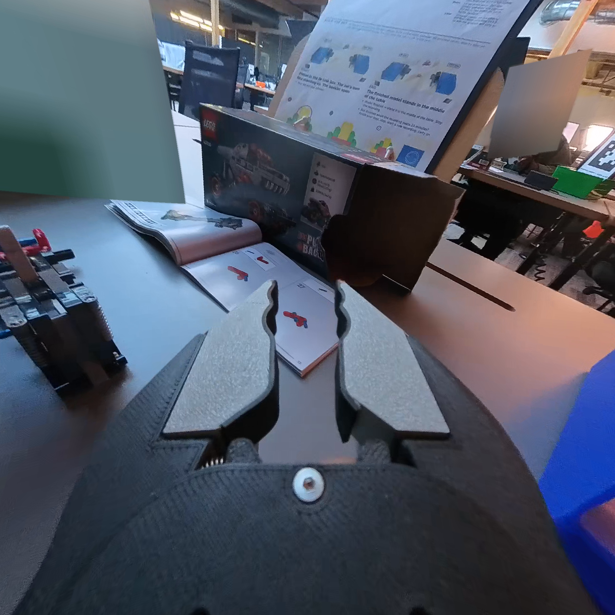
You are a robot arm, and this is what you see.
Say which is more distant from the camera: the spot at 564,7 or the spot at 537,332.
Answer:
the spot at 564,7
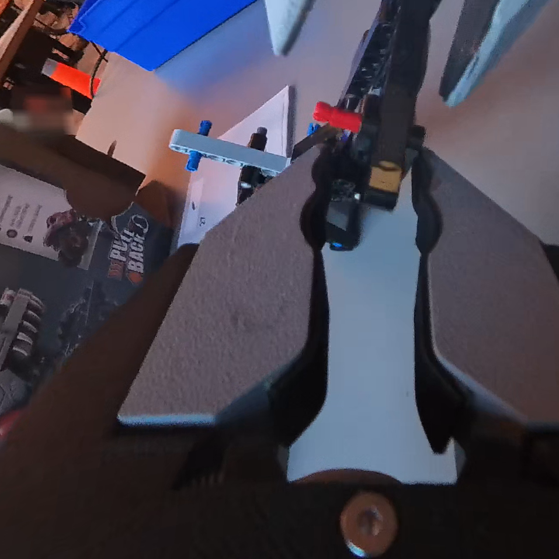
Say which is more distant from the camera: the spot at 174,493 or the spot at 315,73.
Answer:
the spot at 315,73
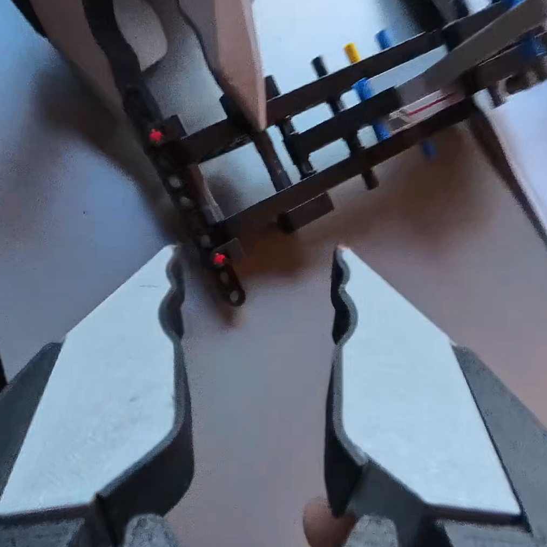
Say which is more distant from the camera: the spot at 301,67 or the spot at 306,309.
Answer:
the spot at 301,67
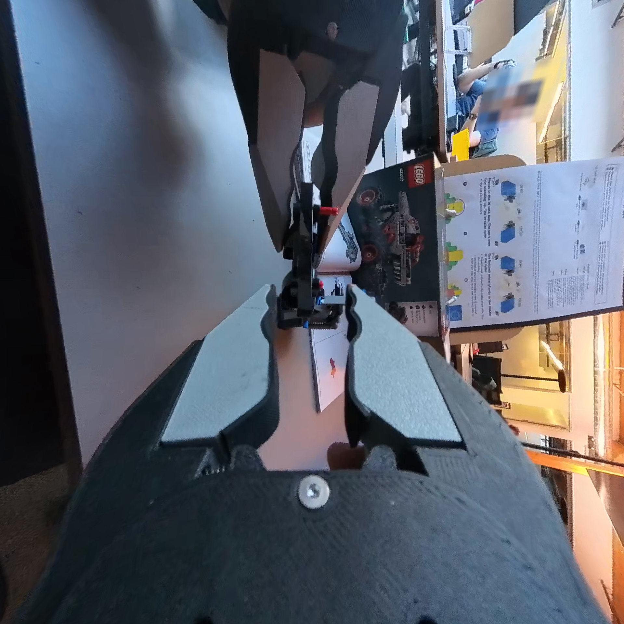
Say which is more distant from the camera: the spot at 243,87 or the spot at 220,392.
Answer:
the spot at 243,87
